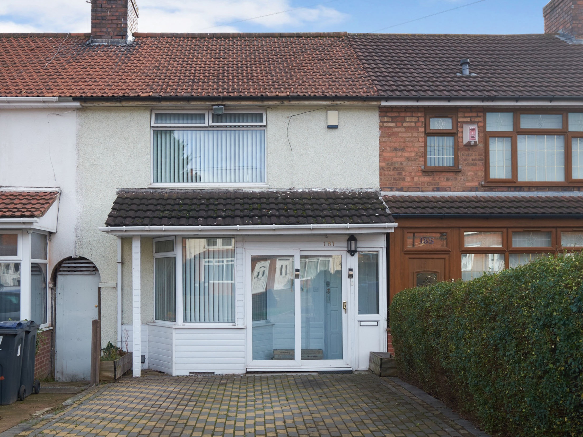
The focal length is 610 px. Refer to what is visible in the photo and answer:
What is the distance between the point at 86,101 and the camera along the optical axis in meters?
11.7

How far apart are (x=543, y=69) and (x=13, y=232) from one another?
37.7ft

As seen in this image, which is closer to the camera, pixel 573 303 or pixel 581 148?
pixel 573 303

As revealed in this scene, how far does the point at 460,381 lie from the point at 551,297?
2664 mm

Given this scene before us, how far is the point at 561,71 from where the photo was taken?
44.1 feet

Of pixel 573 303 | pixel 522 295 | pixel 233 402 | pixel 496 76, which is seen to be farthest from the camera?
pixel 496 76

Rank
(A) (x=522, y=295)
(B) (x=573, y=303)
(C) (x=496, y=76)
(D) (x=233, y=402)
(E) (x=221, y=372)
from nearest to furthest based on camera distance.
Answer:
(B) (x=573, y=303)
(A) (x=522, y=295)
(D) (x=233, y=402)
(E) (x=221, y=372)
(C) (x=496, y=76)

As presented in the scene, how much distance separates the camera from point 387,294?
460 inches

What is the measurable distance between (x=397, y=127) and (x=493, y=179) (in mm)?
2213

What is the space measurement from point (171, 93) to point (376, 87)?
13.6 ft

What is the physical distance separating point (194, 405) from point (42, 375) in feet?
15.3

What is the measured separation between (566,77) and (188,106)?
8.01 m

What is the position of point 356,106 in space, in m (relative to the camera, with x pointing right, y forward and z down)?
(1.30, 12.30, -2.27)

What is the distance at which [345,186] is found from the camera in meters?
12.2

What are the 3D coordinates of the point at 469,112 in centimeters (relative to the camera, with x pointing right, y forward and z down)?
(361, 1252, -217)

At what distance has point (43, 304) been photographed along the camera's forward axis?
11.8 metres

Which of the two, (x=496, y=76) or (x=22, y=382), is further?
(x=496, y=76)

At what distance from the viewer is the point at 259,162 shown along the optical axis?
40.2 feet

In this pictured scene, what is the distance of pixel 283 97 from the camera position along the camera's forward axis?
11.8 metres

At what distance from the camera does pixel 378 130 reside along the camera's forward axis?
1232 centimetres

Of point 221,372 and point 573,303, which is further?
point 221,372

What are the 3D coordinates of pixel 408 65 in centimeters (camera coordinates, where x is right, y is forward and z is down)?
(260, 1359, -341)

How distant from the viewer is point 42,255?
11494mm
